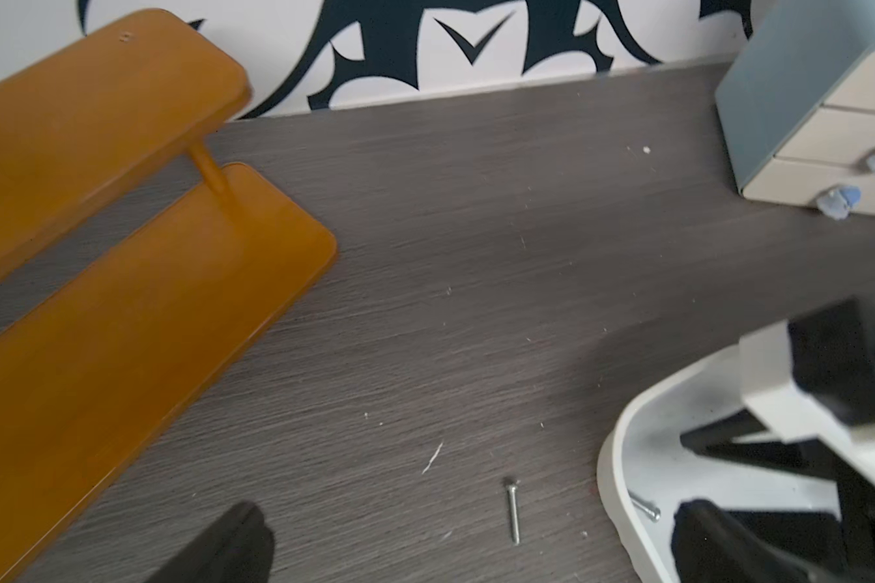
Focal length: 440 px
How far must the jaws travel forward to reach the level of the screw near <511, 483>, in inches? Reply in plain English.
In the pointing direction, the distance still to close between the jaws and the screw near <511, 483> is 5.9 inches.
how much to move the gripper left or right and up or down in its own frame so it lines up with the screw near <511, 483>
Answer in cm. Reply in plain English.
The in-plane displacement from the gripper axis to the screw near <511, 483> amounts to 3.5 centimeters right and 16.6 centimeters down.
